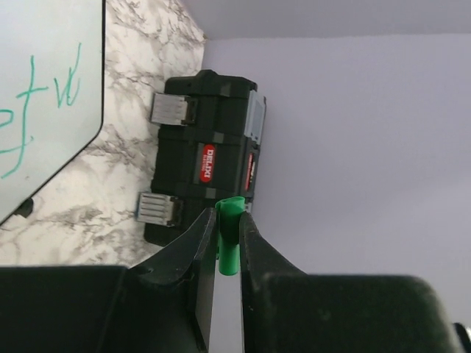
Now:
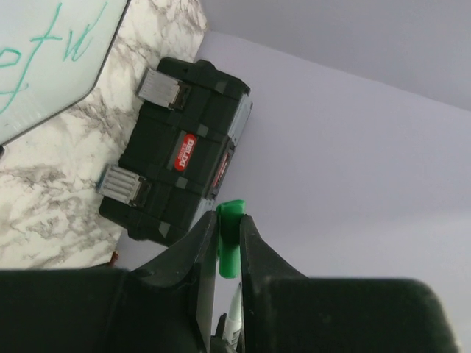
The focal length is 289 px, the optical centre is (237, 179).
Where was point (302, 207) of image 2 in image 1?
[344, 189]
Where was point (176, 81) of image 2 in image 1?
[182, 97]
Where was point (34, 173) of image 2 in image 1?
[71, 215]
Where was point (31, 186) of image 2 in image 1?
[72, 228]
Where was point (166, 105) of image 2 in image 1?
[179, 123]
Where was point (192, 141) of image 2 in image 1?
[211, 150]
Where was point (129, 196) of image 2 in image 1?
[165, 218]
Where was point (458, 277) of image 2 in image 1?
out of view
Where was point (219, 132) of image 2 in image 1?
[235, 135]
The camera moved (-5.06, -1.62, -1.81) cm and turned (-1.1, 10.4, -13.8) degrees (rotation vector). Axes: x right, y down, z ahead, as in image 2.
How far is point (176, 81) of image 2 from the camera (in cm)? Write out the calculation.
Match in image 1: (182, 97)
Lens distortion: small
Without the rotation = (182, 97) rotated by (1.1, -10.4, 13.8) degrees = (149, 69)
Disparity in x = 149 - 176 = -27 px
Pixels from centre = 149 - 237 = -88 px
Depth = (focal length × move right - pixels from centre × move ahead) / disparity = (289 × (-5.06) - (-88) × (-1.81)) / (-27) = (-1462.34 - 159.28) / (-27) = -1621.62 / (-27) = 60.1 cm
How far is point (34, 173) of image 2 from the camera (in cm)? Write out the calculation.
Match in image 1: (71, 215)
Lens distortion: small
Without the rotation = (71, 215) rotated by (1.1, -10.4, 13.8) degrees = (-11, 161)
Disparity in x = -11 - 34 = -45 px
Pixels from centre = -11 - 237 = -248 px
Depth = (focal length × move right - pixels from centre × move ahead) / disparity = (289 × (-5.06) - (-248) × (-1.81)) / (-45) = (-1462.34 - 448.88) / (-45) = -1911.22 / (-45) = 42.5 cm
